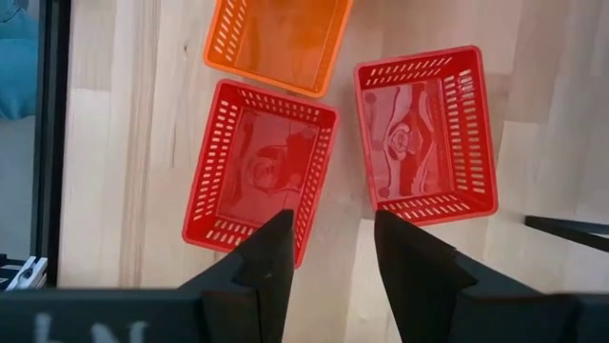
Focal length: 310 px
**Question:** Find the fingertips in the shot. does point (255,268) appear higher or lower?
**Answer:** In the shot, point (255,268) appears lower than the fingertips.

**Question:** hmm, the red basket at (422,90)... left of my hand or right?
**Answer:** That's right.

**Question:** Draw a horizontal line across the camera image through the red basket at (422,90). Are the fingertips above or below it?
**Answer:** In the camera image, the fingertips are below the red basket at (422,90).

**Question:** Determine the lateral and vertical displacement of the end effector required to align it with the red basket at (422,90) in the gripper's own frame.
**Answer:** It's 0.117 metres right and 0.022 metres up in the gripper's frame.

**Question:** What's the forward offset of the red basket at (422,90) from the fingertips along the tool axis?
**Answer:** Close to 0.241 metres.

